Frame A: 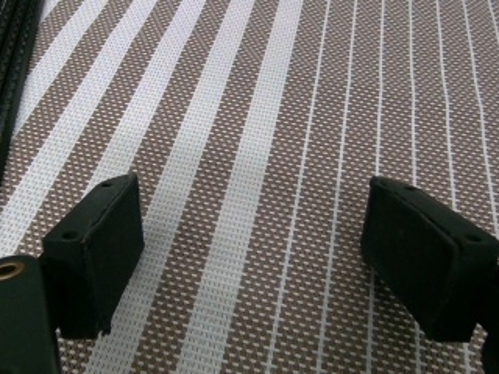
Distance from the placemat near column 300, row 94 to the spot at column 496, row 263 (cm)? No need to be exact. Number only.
9
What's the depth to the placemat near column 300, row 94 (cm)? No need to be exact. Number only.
14
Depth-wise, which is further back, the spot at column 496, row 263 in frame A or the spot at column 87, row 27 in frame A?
spot at column 87, row 27 in frame A
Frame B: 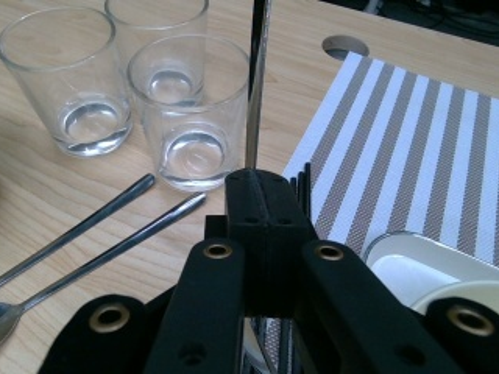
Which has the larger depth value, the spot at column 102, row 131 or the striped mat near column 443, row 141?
striped mat near column 443, row 141
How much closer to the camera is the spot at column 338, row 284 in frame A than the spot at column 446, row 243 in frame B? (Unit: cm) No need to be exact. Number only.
14
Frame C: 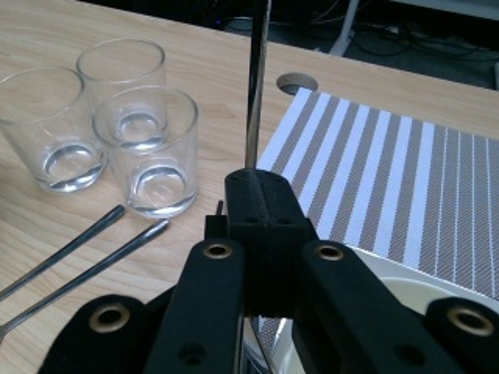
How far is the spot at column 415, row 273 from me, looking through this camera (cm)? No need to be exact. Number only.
24
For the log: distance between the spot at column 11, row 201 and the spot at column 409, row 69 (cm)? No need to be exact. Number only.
176
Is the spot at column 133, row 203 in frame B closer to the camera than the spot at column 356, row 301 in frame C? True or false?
false
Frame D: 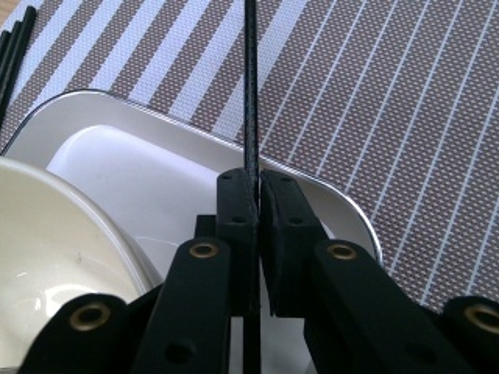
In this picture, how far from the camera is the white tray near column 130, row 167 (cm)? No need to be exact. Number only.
14
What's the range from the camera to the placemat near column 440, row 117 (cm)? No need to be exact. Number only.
14
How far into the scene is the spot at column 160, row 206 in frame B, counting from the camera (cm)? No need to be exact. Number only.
24
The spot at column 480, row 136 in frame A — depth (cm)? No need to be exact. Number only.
13
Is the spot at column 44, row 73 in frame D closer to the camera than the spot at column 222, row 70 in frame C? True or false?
true
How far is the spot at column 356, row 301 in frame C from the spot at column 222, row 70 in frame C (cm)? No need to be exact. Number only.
40
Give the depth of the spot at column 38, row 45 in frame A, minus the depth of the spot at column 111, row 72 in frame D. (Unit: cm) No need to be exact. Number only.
-2
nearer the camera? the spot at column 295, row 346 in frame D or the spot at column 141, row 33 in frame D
spot at column 295, row 346 in frame D
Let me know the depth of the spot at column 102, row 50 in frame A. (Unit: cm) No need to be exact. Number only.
14
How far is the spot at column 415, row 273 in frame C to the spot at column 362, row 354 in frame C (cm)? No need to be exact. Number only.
22
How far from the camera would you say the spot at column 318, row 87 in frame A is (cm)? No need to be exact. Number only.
14
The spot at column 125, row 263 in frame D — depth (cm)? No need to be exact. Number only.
6
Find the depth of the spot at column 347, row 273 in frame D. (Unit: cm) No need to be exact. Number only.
7
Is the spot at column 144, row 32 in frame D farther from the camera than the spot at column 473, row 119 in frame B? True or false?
false
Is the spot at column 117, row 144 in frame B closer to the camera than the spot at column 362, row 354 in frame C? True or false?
false
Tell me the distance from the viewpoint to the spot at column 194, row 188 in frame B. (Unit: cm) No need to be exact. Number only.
24
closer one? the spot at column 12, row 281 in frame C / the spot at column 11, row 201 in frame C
spot at column 12, row 281 in frame C
